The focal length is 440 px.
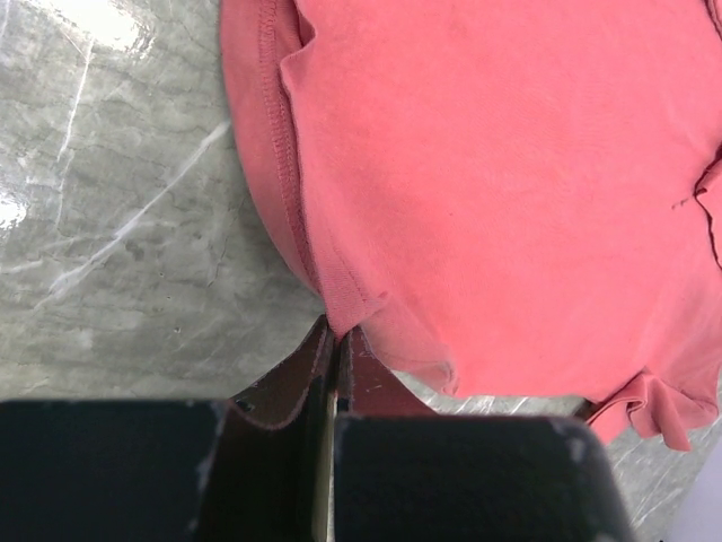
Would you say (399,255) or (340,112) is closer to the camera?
(340,112)

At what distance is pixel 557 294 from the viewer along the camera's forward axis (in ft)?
1.017

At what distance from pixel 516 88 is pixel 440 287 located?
0.378 ft

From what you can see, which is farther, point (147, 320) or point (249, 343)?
point (249, 343)

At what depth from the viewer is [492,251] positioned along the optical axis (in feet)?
0.864

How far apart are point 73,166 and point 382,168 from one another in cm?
12.6

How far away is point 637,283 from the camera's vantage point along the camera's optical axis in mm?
362

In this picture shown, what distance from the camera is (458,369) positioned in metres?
0.280

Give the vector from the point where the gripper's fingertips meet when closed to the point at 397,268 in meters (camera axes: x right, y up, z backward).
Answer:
(0.026, 0.021, -0.083)

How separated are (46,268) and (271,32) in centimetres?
12.1

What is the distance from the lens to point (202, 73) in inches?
6.50

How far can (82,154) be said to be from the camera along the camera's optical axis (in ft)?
0.507

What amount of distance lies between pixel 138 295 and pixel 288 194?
73 millimetres

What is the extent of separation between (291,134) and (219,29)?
45 mm

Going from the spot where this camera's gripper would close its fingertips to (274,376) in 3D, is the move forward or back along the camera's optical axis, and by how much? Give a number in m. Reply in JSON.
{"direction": "back", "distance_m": 0.057}

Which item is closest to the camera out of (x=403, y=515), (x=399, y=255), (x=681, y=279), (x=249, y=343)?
(x=403, y=515)

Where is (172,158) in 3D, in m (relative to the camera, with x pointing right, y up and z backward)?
(-0.072, 0.044, -0.169)

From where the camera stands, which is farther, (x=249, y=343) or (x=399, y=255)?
(x=399, y=255)

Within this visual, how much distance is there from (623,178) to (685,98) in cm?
7.9

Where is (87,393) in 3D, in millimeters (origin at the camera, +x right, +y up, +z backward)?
(-112, -49, -180)

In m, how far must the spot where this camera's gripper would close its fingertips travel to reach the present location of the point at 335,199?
0.071

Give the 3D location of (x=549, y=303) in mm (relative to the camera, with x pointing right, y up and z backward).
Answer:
(134, -21, -308)

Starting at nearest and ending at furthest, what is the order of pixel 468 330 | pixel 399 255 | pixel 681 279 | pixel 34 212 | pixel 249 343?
pixel 34 212 → pixel 249 343 → pixel 399 255 → pixel 468 330 → pixel 681 279

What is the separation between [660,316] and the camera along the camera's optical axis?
15.78 inches

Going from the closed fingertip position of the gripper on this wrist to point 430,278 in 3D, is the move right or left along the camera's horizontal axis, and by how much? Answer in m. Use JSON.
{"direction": "right", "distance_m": 0.045}

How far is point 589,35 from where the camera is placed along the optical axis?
25.2 centimetres

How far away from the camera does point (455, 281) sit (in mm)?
256
